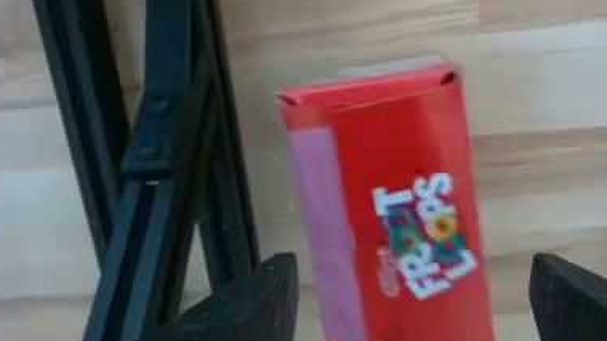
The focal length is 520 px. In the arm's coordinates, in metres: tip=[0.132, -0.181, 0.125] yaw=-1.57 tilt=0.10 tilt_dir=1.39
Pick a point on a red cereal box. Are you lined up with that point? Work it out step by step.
Red cereal box: pixel (380, 120)
Spot straight below the gripper: (416, 252)
Error right in the picture ≈ -0.009 m
Error up in the picture ≈ 0.030 m
Picture right, in the arm's axes = (cos(yaw), sin(yaw)) = (cos(-1.57), sin(-1.57)) = (0.001, -1.000)
Picture up, in the arm's axes = (-sin(yaw), cos(yaw)) = (1.000, 0.001)
Move = error right × picture right + error up × picture up = -0.009 × (0.001, -1.000) + 0.030 × (1.000, 0.001) = (0.030, 0.009) m
Target = tip + move = (0.132, -0.181) + (0.030, 0.009) = (0.162, -0.172) m
Length of the move = √(0.030² + 0.009²) = 0.031 m
Lined up (within 0.02 m)? 0.031 ≥ 0.02, so no
